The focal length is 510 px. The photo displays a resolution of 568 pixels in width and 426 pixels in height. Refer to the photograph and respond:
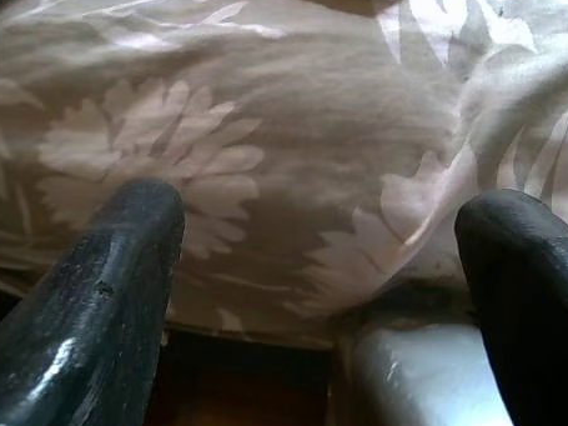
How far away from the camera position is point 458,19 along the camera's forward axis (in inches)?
9.12

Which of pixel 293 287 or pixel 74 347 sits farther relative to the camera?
pixel 293 287

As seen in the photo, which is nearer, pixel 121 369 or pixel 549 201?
pixel 121 369

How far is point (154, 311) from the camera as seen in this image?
3.16 inches

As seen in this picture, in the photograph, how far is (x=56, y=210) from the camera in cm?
25.6

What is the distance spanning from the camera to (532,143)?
0.210m

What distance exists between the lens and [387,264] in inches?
8.96

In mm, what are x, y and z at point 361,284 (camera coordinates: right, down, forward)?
(37, 34, 243)

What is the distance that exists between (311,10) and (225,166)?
0.274ft

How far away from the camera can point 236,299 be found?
0.293 metres

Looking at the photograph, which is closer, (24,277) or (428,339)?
(428,339)

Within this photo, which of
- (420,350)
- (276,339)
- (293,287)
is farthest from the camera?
(276,339)

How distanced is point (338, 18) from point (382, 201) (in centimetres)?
8.7

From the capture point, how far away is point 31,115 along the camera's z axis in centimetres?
23.7

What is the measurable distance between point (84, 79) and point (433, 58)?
162 mm

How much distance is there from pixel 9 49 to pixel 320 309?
0.669ft

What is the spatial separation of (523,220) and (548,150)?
150 mm

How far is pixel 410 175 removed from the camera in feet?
0.711

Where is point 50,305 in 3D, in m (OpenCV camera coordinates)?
(-0.028, 0.011, 0.060)

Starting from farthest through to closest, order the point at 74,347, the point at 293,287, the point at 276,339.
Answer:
the point at 276,339 → the point at 293,287 → the point at 74,347

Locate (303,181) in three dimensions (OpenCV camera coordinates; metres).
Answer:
(0.009, -0.014, 0.222)

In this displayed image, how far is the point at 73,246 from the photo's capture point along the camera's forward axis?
0.072 metres
